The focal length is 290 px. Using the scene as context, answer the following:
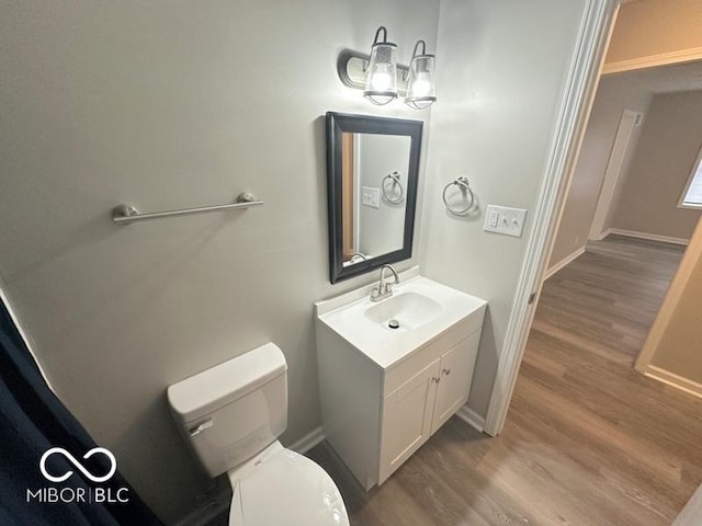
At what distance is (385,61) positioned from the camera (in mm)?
1078

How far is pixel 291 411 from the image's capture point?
1487 mm

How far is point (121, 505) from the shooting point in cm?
84

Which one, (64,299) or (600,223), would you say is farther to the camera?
(600,223)

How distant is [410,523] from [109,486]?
121cm

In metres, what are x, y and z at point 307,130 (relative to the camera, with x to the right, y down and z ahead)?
(-0.17, -0.51, 1.11)

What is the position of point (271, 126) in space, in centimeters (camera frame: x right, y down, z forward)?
(-28, -49, 102)

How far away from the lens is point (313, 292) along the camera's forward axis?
1.35 meters

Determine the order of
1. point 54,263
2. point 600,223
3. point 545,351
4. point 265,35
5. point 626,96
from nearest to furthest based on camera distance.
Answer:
point 54,263
point 265,35
point 545,351
point 626,96
point 600,223

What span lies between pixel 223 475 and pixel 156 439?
378 mm

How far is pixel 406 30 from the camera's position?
49.5 inches

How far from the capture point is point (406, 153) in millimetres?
1495

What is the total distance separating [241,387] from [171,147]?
83 cm

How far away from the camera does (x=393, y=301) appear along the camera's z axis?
1.59 metres

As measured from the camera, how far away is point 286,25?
0.96 metres

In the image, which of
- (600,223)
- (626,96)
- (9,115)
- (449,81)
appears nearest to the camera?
(9,115)

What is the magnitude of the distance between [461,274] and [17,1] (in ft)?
5.79

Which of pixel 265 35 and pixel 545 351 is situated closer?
pixel 265 35

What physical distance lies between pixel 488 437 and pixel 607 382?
1103 mm

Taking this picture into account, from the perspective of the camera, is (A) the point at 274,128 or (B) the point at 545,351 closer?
(A) the point at 274,128

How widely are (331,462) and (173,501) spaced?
736 mm

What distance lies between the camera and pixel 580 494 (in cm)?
140

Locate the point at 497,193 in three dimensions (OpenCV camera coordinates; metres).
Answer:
(0.69, -0.33, 1.36)
